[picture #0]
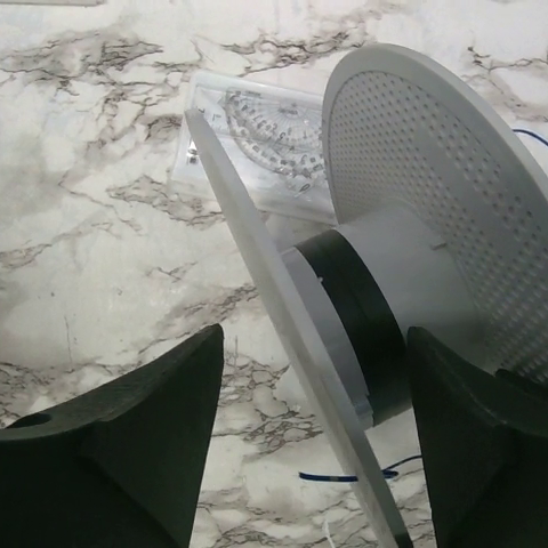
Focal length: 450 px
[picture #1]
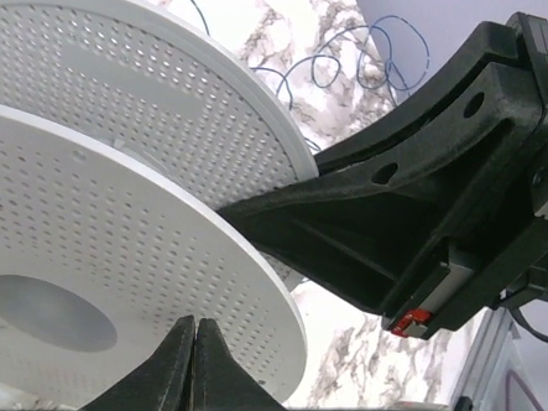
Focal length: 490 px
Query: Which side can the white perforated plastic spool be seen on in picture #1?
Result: left
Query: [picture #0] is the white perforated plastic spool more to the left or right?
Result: right
